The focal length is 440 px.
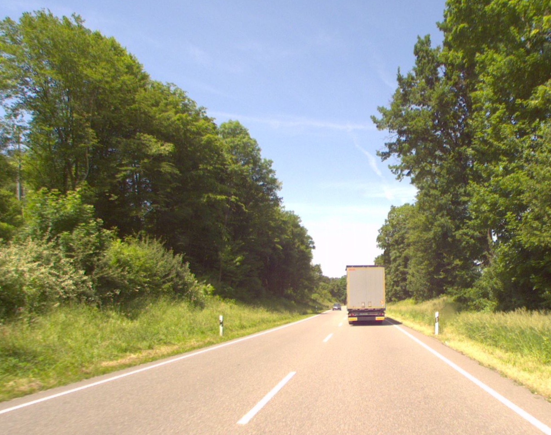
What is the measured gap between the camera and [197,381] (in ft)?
28.9

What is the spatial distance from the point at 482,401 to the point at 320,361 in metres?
5.78

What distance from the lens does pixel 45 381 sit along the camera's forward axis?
356 inches

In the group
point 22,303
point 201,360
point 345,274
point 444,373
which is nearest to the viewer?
point 444,373

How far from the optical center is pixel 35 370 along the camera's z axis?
453 inches

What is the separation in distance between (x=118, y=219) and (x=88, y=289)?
19.2 meters

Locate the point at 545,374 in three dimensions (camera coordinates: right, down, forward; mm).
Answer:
(5317, 2976, 7424)

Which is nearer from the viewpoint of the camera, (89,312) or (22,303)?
(22,303)

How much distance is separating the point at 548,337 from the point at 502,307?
11225 mm

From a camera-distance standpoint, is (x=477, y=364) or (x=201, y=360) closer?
(x=477, y=364)

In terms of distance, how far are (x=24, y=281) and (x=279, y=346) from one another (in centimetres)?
1046

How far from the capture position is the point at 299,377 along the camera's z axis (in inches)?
339

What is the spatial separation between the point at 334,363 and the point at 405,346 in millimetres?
4724

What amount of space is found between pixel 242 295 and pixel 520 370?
44.0m

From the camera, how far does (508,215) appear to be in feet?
51.2

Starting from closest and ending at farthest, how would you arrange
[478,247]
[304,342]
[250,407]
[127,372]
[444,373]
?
[250,407]
[444,373]
[127,372]
[304,342]
[478,247]

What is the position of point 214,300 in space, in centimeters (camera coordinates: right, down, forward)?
(-517, 750, 4043)

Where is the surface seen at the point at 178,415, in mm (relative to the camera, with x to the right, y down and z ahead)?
(-1310, 2687, 5964)

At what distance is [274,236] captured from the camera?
73134 millimetres

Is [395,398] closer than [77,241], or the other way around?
[395,398]

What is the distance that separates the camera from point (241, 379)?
28.8 ft

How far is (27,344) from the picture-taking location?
40.5 feet

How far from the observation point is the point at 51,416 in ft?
21.2
